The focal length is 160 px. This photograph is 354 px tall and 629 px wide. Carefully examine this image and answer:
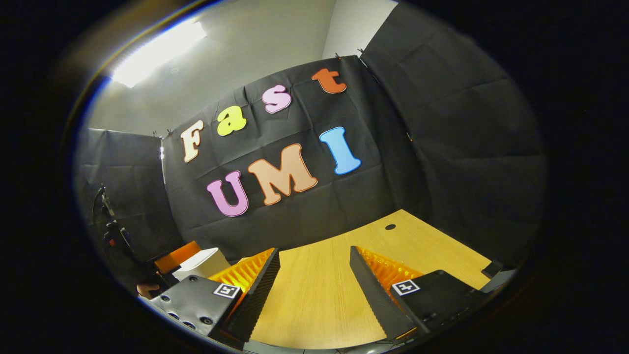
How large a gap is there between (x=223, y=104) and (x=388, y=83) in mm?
1228

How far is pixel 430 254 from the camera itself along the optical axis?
41.7 cm

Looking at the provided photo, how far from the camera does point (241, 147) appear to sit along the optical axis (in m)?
0.954

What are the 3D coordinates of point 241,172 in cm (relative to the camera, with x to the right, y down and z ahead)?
(-44.2, -13.9, 95.7)

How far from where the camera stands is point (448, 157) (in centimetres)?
67.7

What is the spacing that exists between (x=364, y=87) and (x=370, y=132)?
41.1cm

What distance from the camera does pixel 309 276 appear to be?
609mm

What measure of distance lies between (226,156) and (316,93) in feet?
2.515

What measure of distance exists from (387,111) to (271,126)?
2.595 ft

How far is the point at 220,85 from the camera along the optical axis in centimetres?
96.9

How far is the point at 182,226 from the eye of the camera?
0.995 metres

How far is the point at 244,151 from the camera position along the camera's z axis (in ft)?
3.120

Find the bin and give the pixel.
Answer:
(202, 261)

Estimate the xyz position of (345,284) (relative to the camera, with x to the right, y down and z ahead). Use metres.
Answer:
(0.119, 0.368, 0.471)

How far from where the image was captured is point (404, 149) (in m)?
0.916
